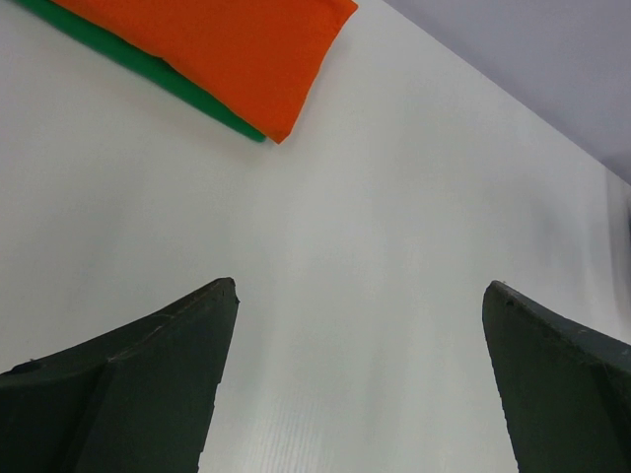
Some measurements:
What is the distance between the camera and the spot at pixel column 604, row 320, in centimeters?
Its depth is about 59.5 centimeters.
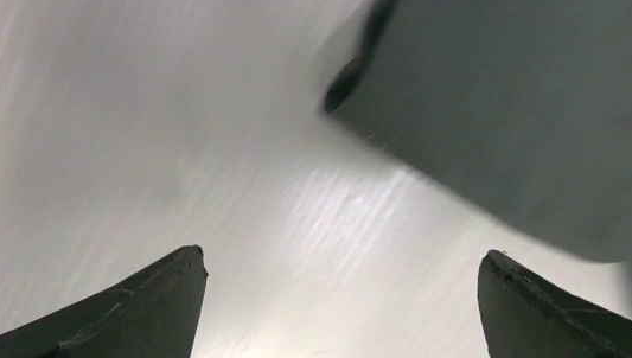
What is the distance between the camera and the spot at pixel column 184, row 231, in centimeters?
Its depth is about 17.4 centimeters.
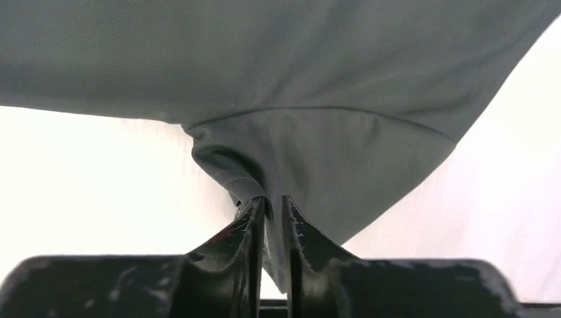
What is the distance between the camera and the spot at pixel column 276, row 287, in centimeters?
Its depth is about 21.8 centimeters.
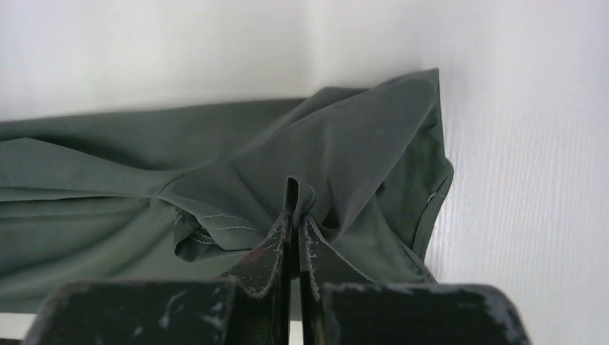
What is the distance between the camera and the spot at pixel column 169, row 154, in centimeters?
Its depth is about 26.2 centimeters.
